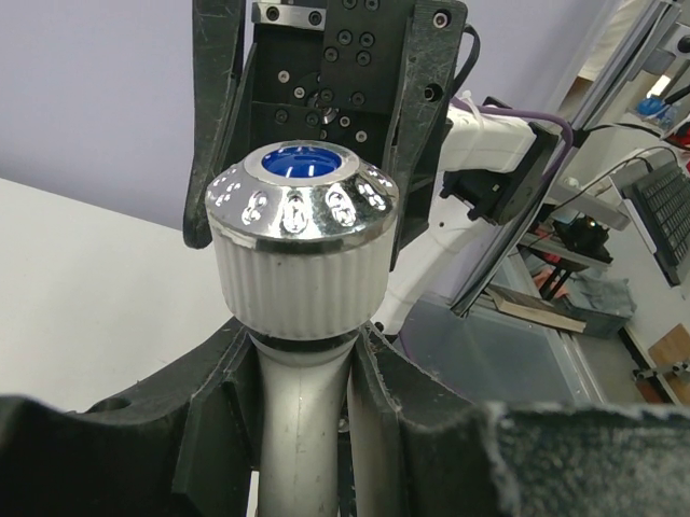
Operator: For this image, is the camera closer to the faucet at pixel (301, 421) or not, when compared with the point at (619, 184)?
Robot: Yes
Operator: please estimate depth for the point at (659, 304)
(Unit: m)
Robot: That's 2.559 meters.
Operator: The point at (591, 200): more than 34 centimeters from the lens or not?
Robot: Yes
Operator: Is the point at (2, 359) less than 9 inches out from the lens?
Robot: No
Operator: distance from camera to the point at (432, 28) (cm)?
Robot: 20.0 centimeters, roughly.
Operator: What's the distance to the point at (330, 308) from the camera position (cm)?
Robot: Somewhere near 9.0 centimeters.
